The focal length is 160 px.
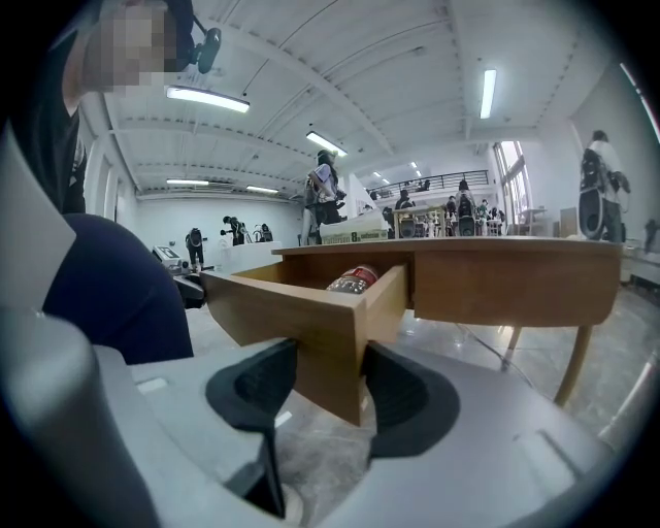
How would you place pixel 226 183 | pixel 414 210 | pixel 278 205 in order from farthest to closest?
pixel 278 205 → pixel 226 183 → pixel 414 210

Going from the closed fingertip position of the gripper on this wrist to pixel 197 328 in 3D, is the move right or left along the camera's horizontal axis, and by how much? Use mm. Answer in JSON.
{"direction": "left", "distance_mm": 913}

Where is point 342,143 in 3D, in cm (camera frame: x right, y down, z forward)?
(28.9, -298.1, 331.6)

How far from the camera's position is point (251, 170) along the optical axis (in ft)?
13.182

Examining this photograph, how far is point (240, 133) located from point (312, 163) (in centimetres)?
219.3

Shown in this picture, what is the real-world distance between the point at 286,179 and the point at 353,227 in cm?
562.0

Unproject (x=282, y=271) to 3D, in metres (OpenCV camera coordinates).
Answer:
(-0.145, 0.025, 0.444)

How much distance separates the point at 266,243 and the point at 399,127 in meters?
3.745

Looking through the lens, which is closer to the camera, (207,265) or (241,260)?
(241,260)

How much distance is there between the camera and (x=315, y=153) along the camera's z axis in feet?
12.043

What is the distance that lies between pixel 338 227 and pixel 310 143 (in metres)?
3.878

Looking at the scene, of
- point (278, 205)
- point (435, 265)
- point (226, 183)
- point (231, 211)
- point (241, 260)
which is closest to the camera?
point (435, 265)

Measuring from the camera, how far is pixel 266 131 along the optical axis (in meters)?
2.521

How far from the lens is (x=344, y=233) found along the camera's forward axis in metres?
0.575

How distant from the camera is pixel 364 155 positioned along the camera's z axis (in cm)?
391.3

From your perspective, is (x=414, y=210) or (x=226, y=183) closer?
(x=414, y=210)

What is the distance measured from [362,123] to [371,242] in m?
3.482

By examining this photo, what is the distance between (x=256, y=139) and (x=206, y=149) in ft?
3.985

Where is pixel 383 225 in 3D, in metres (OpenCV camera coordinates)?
(0.182, -0.133, 0.524)

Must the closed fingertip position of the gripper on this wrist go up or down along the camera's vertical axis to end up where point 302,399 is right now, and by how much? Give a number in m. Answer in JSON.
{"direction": "down", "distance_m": 0.388}

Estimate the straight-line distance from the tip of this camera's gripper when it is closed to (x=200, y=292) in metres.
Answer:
0.322

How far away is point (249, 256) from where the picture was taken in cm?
228.0

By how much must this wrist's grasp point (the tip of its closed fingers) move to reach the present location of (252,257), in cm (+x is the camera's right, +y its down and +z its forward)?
(-125.6, -14.7, 221.4)

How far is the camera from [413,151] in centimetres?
323.9

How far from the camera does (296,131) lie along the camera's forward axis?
2696mm

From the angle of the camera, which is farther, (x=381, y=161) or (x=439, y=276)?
(x=381, y=161)

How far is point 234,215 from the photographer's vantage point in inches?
194.56
